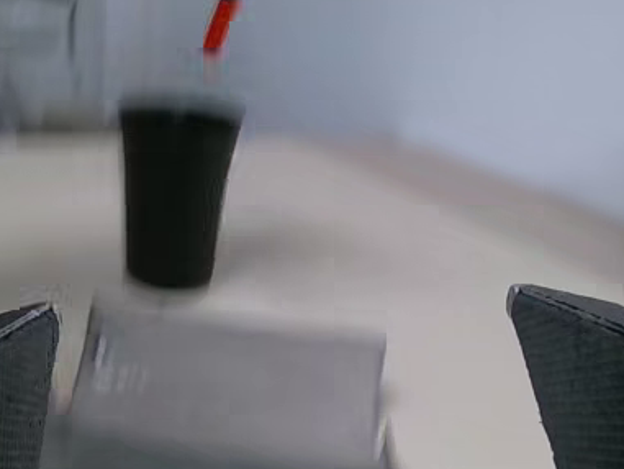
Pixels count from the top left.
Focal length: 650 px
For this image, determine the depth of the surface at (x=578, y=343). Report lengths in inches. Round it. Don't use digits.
three inches
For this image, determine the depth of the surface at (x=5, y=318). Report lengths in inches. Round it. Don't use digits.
three inches
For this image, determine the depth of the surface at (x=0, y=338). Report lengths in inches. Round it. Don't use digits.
three inches
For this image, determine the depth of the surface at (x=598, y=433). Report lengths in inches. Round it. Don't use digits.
three inches
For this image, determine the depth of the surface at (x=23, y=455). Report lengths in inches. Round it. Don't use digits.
three inches
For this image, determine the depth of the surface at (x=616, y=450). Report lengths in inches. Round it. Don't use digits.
three inches
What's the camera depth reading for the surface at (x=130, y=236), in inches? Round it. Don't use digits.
sixteen inches
